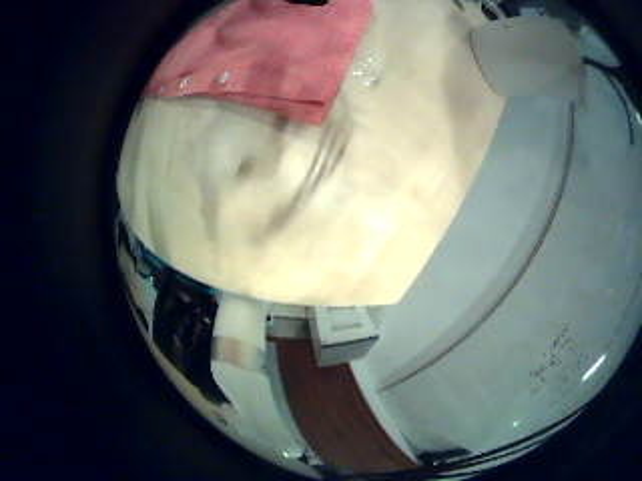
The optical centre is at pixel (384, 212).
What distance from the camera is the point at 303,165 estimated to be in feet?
0.486

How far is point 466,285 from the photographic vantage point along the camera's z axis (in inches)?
24.13

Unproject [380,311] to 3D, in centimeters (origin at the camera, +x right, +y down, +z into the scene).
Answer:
(-3.4, 72.5, 96.7)

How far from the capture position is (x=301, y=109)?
0.107 meters

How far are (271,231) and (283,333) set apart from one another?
157.5cm

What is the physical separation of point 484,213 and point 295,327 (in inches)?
71.00

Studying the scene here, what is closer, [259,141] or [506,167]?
[259,141]

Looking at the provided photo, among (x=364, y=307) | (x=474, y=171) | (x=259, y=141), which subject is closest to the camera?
(x=259, y=141)

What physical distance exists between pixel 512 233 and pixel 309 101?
0.763m

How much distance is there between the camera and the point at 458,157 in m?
0.241

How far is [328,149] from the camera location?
15.3 cm

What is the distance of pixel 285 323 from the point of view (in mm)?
1070

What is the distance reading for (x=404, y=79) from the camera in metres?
0.151

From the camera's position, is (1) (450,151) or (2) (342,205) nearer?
(2) (342,205)

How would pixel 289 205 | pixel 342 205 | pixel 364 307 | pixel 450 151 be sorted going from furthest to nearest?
pixel 364 307 > pixel 450 151 > pixel 342 205 > pixel 289 205

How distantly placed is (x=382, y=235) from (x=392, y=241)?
26 mm

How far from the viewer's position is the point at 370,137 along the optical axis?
167 millimetres

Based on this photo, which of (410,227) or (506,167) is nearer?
(410,227)

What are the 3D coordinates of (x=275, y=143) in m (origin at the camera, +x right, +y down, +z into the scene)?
(-0.113, -0.071, 0.125)

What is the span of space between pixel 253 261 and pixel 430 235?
0.301 meters

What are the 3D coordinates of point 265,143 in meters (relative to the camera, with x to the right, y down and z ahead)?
(-0.123, -0.071, 0.120)

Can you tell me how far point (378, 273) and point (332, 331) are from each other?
33.50 inches

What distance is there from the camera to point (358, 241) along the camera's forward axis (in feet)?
0.720
